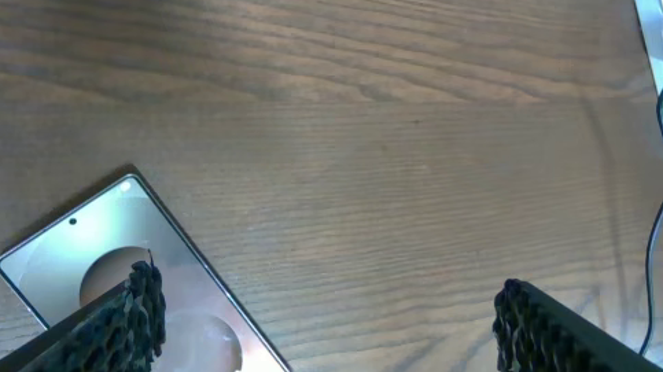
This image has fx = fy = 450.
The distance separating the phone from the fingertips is 7.6 inches.
